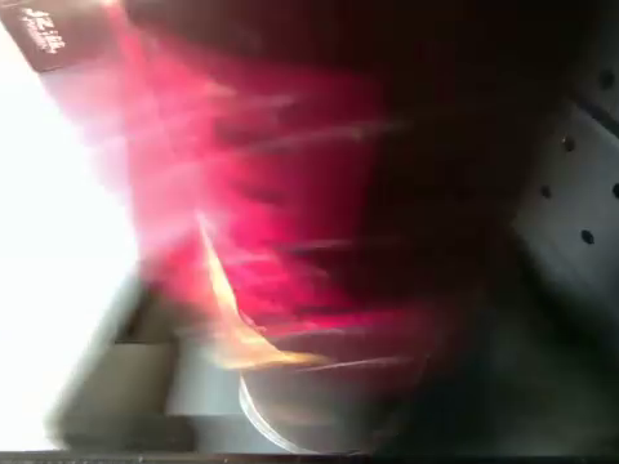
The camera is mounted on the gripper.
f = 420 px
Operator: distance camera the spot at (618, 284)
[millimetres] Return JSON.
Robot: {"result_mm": 147}
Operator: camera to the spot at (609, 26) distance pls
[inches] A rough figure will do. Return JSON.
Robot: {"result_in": 5}
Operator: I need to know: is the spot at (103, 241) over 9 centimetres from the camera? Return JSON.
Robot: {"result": true}
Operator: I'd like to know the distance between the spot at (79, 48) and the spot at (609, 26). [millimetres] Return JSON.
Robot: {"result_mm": 308}
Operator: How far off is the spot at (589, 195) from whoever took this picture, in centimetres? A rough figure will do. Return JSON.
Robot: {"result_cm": 14}
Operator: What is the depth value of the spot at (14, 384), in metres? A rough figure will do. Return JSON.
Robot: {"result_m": 0.18}
